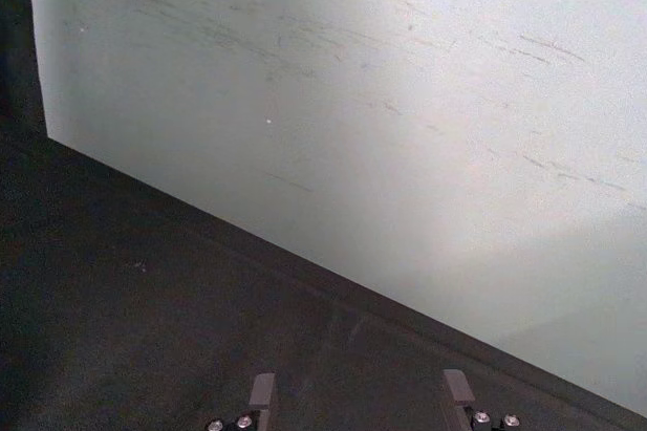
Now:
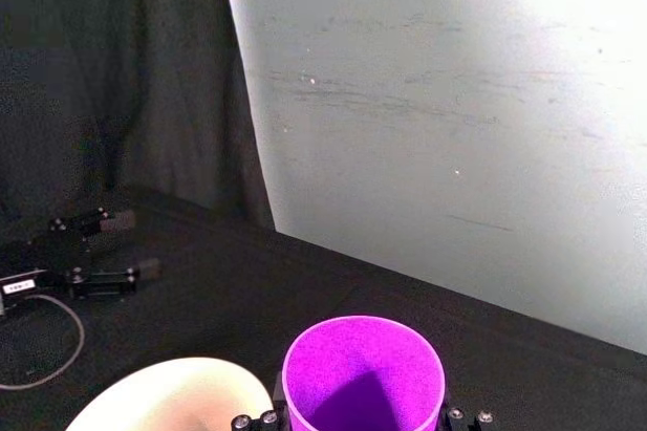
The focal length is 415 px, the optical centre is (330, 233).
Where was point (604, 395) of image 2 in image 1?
[343, 329]
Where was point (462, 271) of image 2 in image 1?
[260, 228]
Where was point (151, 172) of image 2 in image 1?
out of view
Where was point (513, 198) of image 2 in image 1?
[317, 158]
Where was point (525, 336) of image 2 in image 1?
[286, 271]
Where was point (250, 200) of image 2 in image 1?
[14, 102]
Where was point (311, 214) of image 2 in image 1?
[103, 142]
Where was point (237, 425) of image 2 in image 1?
on the gripper
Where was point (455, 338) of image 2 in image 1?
[209, 264]
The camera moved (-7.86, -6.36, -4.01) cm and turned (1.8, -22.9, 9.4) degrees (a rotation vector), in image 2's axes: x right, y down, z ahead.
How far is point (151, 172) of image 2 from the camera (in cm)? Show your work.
In image 1: out of view, so can't triangulate
Depth ~ 91.5 cm
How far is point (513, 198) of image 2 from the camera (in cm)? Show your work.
In image 1: (317, 158)
Lens distortion: small
With the camera's turn undone = (317, 158) rotated by (-1.8, 22.9, -9.4) degrees = (477, 156)
Disparity in y = 156 - 198 = -42 px
Pixels from centre = 156 - 233 = -77 px
Depth = (focal length * move down - pixels from centre * move ahead) / disparity = (415 * (-6.36) - (-77) * (-4.01)) / (-42) = (-2639.4 - 308.77) / (-42) = -2948.17 / (-42) = 70.2 cm
